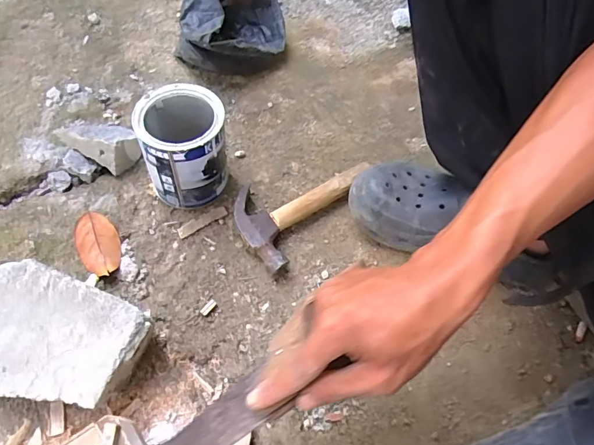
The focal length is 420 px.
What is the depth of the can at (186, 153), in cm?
56.1
